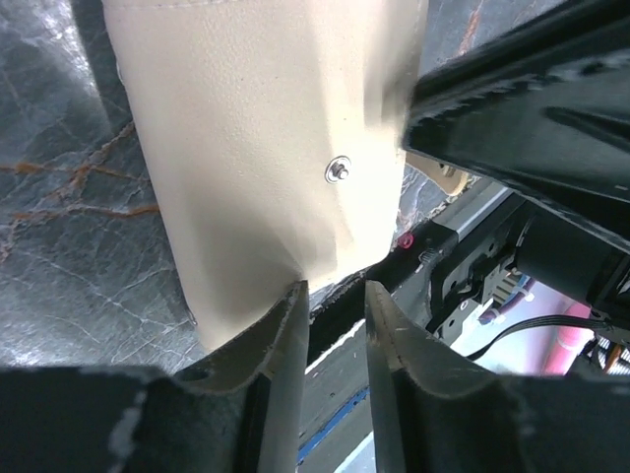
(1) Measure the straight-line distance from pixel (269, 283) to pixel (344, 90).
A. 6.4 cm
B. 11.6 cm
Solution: A. 6.4 cm
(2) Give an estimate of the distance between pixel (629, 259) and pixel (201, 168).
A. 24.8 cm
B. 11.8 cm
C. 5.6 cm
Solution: A. 24.8 cm
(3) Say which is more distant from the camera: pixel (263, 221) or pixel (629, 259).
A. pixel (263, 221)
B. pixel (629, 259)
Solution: B. pixel (629, 259)
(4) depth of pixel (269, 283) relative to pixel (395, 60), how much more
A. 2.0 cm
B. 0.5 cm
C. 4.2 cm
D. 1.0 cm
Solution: A. 2.0 cm
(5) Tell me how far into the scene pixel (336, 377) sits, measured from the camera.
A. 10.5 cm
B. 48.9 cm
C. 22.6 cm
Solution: C. 22.6 cm
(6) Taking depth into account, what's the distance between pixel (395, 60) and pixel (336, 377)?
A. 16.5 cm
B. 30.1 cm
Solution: A. 16.5 cm
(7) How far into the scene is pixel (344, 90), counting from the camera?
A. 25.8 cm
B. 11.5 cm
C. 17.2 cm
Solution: B. 11.5 cm
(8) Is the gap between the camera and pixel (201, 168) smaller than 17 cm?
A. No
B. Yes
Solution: B. Yes
